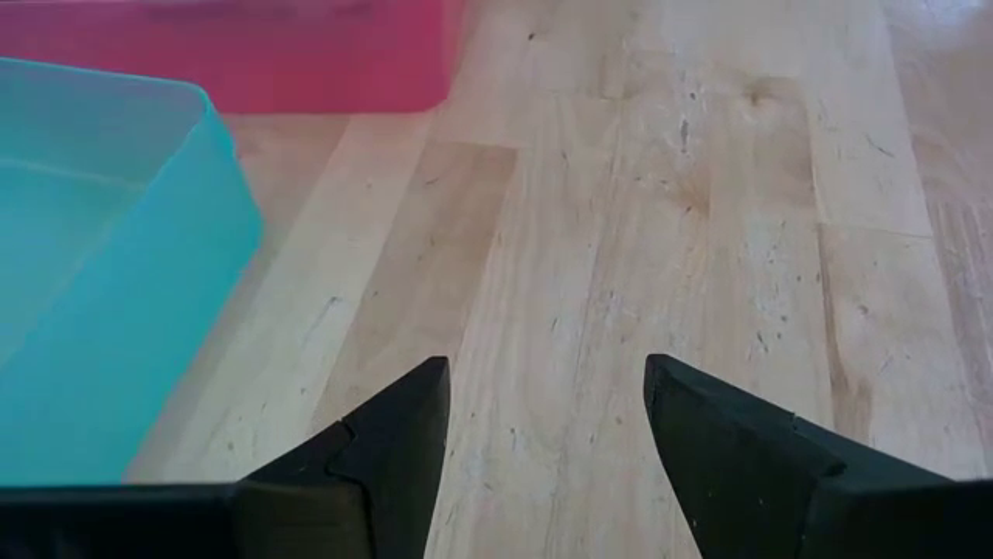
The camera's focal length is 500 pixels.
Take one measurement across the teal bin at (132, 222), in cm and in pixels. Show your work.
Actual size ≈ 14.3 cm
Opposite edges: (131, 76), (131, 458)
Size in the image = 458 - 76 = 382 px
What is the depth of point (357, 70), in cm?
24.2
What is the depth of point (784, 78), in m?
0.27
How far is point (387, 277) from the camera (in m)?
0.22
